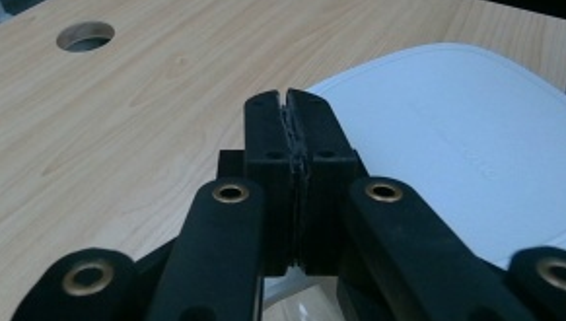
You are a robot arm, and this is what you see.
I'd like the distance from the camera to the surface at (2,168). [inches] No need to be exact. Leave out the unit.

10

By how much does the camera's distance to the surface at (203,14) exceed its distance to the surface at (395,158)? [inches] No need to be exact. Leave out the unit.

11

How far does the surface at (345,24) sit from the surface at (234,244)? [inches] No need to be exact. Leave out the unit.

14

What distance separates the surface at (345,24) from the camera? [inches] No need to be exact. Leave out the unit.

15

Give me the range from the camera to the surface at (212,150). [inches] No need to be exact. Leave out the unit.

11

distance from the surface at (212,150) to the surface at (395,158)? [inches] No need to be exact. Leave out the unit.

7

